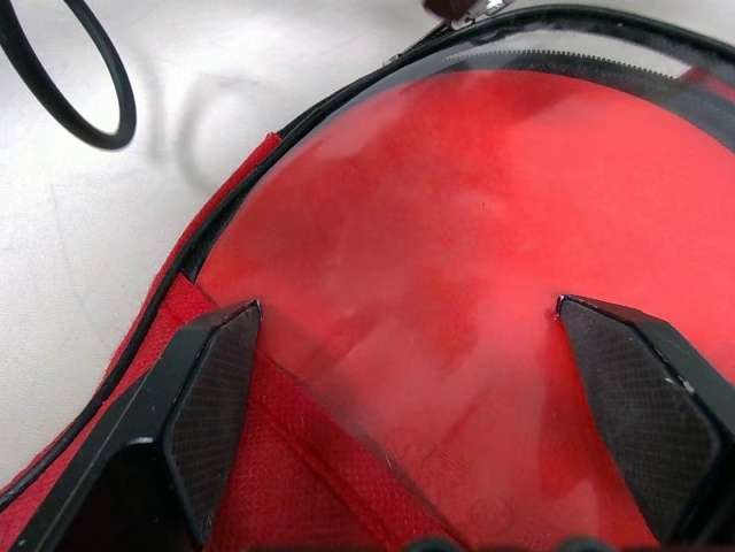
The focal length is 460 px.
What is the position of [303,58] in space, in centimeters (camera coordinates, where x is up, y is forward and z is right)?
(8.5, 17.7, -2.3)

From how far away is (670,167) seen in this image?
11.9cm

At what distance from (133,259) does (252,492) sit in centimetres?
8.4

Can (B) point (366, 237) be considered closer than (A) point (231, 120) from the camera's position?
Yes

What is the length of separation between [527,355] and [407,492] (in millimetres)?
40

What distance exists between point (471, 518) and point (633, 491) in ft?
0.09

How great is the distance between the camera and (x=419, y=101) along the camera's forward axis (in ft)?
0.45

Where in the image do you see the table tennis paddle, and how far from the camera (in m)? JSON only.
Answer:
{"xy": [482, 230], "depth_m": 0.114}

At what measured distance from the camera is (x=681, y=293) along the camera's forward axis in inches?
4.07

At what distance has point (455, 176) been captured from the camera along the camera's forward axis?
12.3cm

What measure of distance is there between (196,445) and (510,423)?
6.1cm

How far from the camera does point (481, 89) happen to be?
13.7cm

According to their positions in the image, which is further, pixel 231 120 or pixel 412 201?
pixel 231 120

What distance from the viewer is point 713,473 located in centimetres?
6.1

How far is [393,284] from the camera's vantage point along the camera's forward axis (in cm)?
11.0

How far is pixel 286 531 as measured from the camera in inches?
3.20

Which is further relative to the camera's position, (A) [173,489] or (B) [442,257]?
(B) [442,257]

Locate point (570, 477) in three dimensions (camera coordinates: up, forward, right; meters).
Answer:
(-0.039, 0.088, 0.041)
